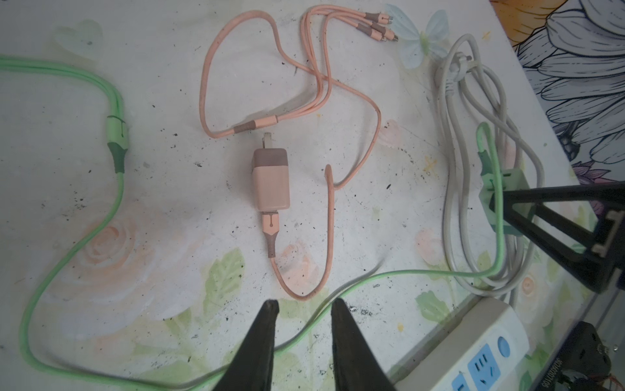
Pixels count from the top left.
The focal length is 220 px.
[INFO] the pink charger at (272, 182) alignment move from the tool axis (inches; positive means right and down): [-1, -1]
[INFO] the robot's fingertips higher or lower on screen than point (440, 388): higher
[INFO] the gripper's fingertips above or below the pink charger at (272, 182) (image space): below
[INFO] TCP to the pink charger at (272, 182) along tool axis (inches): 4
